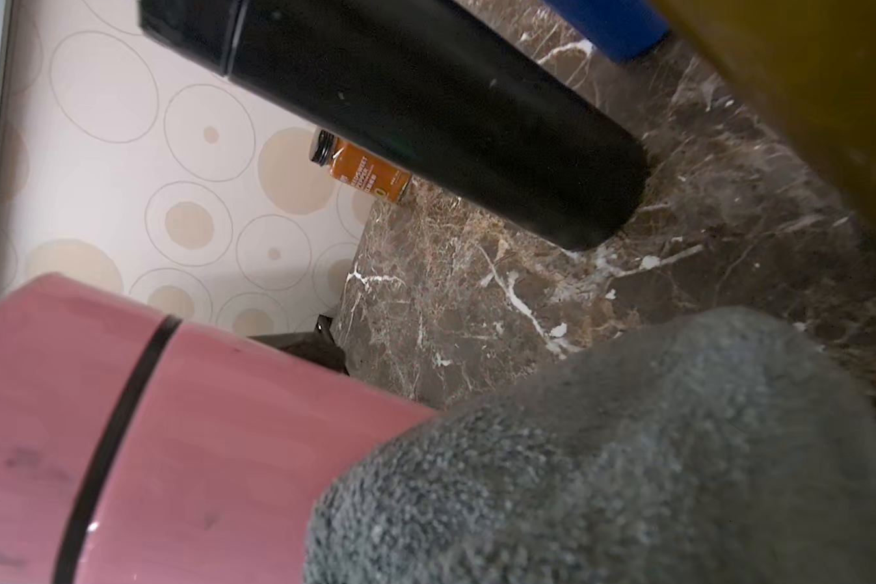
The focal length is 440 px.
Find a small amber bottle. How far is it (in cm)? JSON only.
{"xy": [358, 168], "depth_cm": 46.9}
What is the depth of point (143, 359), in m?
0.097
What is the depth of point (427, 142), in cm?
18.4
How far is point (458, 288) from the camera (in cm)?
35.5
